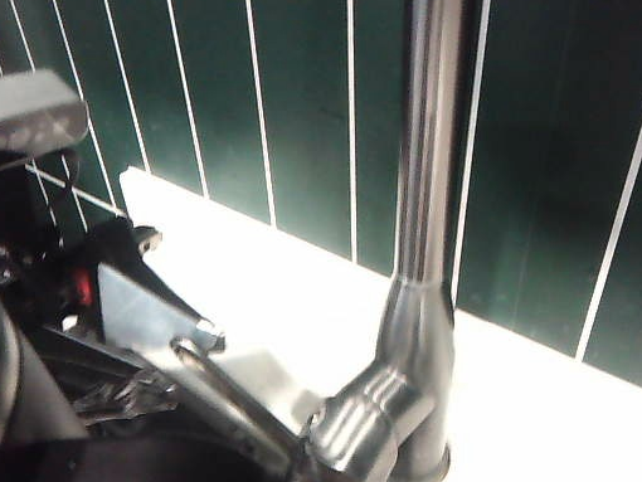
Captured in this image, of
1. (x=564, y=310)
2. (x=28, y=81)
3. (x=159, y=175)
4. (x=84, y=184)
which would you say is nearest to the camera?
(x=28, y=81)

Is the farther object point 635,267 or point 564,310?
point 564,310

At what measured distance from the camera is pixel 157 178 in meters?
0.504

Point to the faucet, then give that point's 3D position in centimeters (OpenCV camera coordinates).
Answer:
(429,191), at (4.4, -2.0, 23.1)

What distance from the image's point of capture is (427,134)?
21.8 cm

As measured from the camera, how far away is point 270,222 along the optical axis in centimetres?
43.3

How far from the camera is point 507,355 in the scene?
1.118 feet

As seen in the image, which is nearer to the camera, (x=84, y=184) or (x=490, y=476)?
(x=490, y=476)

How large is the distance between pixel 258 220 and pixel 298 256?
0.151 feet

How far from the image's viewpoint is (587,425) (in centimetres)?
32.4

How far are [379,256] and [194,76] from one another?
181 mm

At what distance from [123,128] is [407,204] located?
13.45 inches

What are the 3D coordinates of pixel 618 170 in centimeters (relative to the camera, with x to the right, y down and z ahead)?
(13.6, -3.2, 26.0)

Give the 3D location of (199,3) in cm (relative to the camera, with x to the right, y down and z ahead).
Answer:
(-7.7, -15.1, 36.6)

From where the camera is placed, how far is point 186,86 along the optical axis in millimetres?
416

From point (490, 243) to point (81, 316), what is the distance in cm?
21.5

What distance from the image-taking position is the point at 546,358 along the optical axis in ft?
1.088

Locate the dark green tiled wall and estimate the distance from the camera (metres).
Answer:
[304,89], 0.347 metres

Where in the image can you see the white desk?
[580,443]

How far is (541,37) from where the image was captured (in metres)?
0.251
